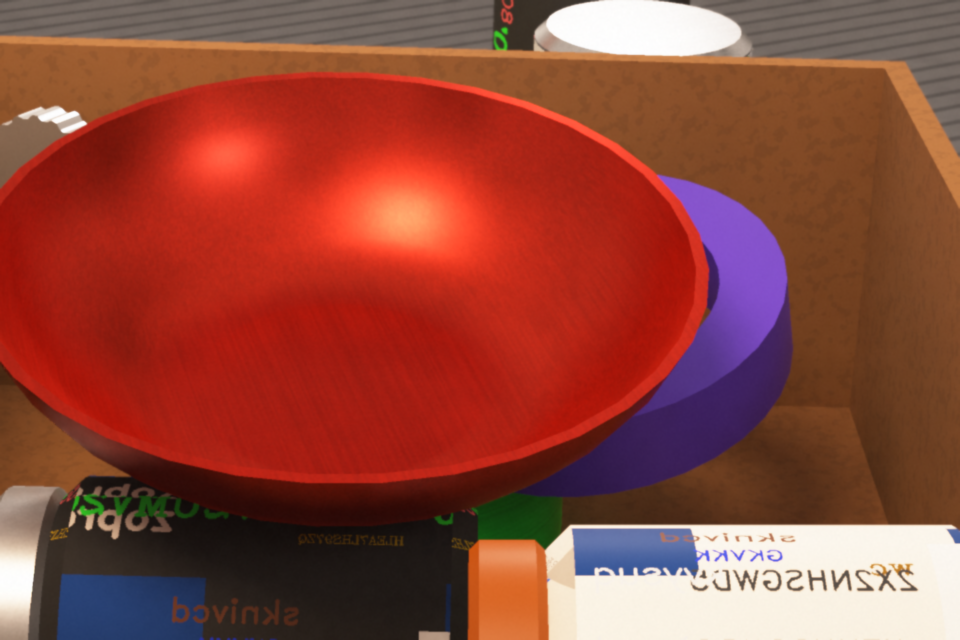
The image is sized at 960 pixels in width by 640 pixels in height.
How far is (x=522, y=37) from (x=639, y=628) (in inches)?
18.01

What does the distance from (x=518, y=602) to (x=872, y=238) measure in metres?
0.329

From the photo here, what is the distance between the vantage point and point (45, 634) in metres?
0.517

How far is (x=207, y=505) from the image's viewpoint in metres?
0.498

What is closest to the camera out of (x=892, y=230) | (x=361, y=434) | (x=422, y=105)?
(x=361, y=434)

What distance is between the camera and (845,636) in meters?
0.423

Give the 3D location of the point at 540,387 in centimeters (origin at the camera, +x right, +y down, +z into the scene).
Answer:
(1.5, 1.7, 56.6)

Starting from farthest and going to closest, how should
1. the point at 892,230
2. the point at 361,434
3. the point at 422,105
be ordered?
the point at 892,230 > the point at 422,105 > the point at 361,434

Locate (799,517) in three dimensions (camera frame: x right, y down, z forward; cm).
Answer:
(9.6, 5.9, 69.1)

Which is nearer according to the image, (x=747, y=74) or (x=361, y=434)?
(x=361, y=434)

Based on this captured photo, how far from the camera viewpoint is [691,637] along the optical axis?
42.3cm

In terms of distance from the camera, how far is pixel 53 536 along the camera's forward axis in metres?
0.529

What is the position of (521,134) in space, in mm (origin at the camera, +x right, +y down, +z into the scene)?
(11, -49, 604)

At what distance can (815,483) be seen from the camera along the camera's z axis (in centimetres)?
71.2

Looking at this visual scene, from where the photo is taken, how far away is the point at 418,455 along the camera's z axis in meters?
0.546

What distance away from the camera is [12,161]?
66.0cm

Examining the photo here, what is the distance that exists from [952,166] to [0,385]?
0.320 metres

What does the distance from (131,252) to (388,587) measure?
124 mm

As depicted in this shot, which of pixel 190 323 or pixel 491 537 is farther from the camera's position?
pixel 491 537

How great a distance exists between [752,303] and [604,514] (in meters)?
0.108

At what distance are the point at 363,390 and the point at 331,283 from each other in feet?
0.152

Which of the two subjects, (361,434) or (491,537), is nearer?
(361,434)

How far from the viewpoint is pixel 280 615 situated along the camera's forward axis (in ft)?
1.691
